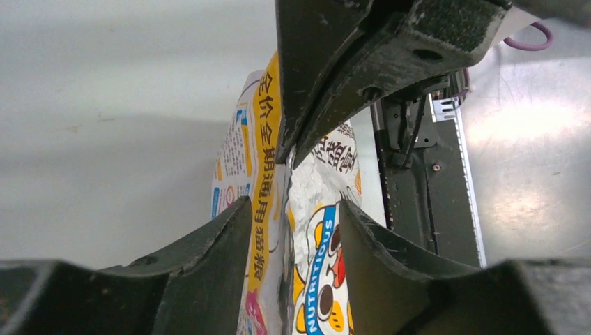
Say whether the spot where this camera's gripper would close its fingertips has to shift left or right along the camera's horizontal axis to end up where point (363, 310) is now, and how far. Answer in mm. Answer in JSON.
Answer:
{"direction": "right", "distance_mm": 23}

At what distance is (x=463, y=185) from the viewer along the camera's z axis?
17.01 inches

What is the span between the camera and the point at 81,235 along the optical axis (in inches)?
16.12

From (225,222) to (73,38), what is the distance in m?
0.510

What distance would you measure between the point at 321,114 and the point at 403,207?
34.2 centimetres

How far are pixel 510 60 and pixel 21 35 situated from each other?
74.8cm

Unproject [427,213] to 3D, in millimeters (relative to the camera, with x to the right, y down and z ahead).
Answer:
(186, 65, 427)

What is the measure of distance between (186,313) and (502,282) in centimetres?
5.8

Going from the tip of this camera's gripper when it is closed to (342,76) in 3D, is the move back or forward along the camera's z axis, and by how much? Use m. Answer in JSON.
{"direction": "back", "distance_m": 0.047}

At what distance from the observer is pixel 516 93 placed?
1.498 ft

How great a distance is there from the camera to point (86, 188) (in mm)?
418

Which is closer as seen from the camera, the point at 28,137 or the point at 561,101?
the point at 28,137

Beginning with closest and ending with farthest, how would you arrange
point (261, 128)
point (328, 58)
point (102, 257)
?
point (328, 58) → point (261, 128) → point (102, 257)

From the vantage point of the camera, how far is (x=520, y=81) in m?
0.460

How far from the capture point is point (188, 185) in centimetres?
42.3

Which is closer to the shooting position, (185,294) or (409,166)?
(185,294)

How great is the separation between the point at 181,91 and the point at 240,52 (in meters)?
0.106

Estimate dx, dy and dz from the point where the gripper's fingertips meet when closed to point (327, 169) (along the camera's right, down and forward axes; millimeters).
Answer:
(25, -16, 83)

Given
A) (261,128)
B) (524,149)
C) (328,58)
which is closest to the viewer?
(328,58)

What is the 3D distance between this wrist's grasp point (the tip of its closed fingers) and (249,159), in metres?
0.079

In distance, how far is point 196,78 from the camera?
0.445 metres

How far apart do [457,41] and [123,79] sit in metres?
0.488

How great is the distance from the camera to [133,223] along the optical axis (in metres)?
0.414

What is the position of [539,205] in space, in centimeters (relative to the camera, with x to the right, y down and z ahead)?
(35.4, 5.5, 43.3)

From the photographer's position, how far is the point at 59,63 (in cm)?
44.2

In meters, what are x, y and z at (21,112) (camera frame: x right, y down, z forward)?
(-0.400, -0.081, 0.430)
